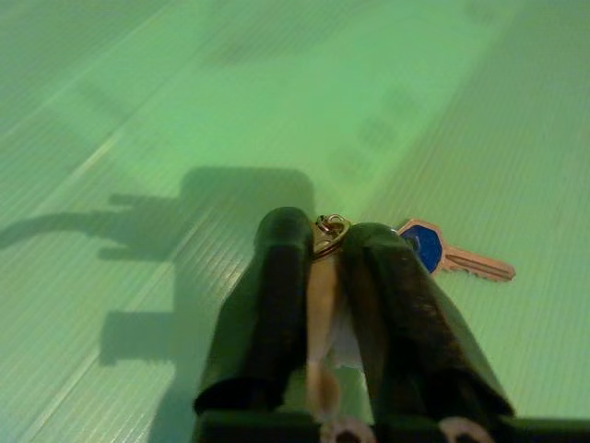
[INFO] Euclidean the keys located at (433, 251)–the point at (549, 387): 6.1 cm
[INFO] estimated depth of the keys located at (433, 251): 14.3 cm
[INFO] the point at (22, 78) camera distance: 15.2 cm
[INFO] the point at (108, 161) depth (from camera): 14.1 cm
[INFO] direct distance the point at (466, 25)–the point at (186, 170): 18.9 cm
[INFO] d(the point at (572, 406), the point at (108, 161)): 19.0 cm
